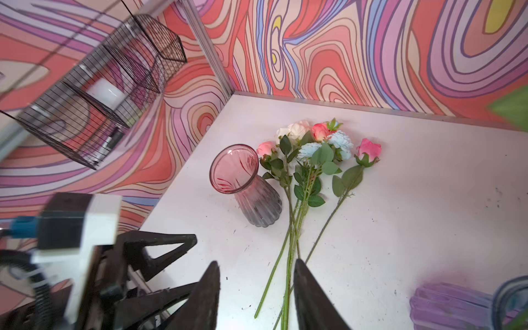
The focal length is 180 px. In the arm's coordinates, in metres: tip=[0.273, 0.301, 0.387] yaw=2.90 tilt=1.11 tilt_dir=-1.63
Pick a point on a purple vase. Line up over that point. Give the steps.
Purple vase: pixel (446, 305)
Where the gripper would land: (313, 294)
Offset right in the image ≈ 0.181 m
Offset up in the image ≈ -0.017 m
Image right, in the arm's axes = (cos(yaw), sin(yaw)) = (cos(2.90), sin(2.90)) = (-0.971, 0.239)
Image up, in the arm's axes = (-sin(yaw), cos(yaw)) = (-0.239, -0.971)
Move = offset right × image right + offset up × image up = 0.181 × (-0.971, 0.239) + (-0.017) × (-0.239, -0.971) = (-0.172, 0.060) m
Target = tip + move = (0.273, 0.301) + (-0.172, 0.060) = (0.101, 0.361) m
Length of the move = √((-0.172)² + 0.060²) = 0.182 m
Already lined up (within 0.02 m)? 0.182 ≥ 0.02, so no
